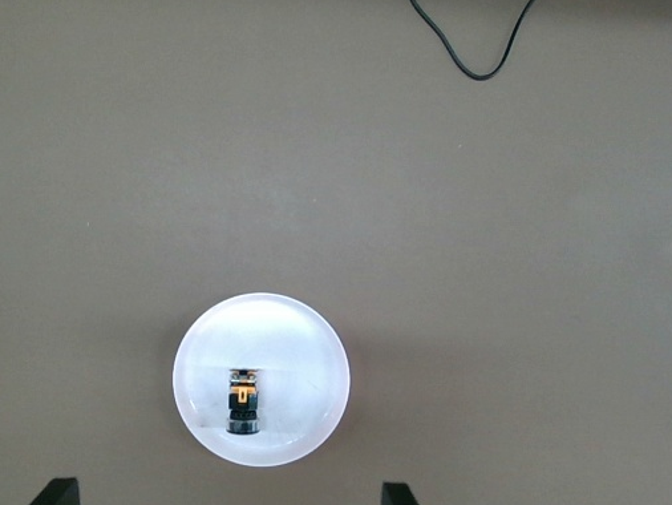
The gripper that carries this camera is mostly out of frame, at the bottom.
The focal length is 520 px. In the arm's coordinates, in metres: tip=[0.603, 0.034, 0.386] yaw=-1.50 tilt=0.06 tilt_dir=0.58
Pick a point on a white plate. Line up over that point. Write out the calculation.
White plate: pixel (272, 335)
Spot straight below the gripper: (266, 341)
Offset right in the picture ≈ 0.006 m
Offset up in the picture ≈ 0.006 m
Picture right, in the arm's axes = (cos(yaw), sin(yaw)) = (cos(-1.50), sin(-1.50)) = (0.071, -0.997)
Picture up, in the arm's axes = (-sin(yaw), cos(yaw)) = (0.997, 0.071)
Move = offset right · picture right + offset up · picture up = 0.006 · (0.071, -0.997) + 0.006 · (0.997, 0.071) = (0.006, -0.006) m
Target = tip + move = (0.603, 0.034) + (0.006, -0.006) = (0.609, 0.028) m
Length of the move = √(0.006² + (-0.006)²) = 0.008 m
Lined up to begin with (within 0.02 m)? 0.008 < 0.02, so yes
